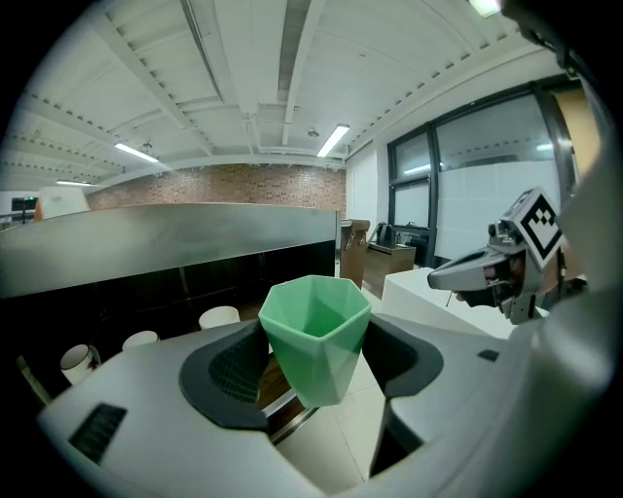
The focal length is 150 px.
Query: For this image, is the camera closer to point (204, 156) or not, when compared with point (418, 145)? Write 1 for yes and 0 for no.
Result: 0
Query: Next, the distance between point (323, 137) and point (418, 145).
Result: The distance is about 191 centimeters.
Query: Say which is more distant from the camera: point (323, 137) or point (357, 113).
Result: Point (323, 137), by depth.
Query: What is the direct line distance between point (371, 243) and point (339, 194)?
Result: It comes to 224 centimeters.
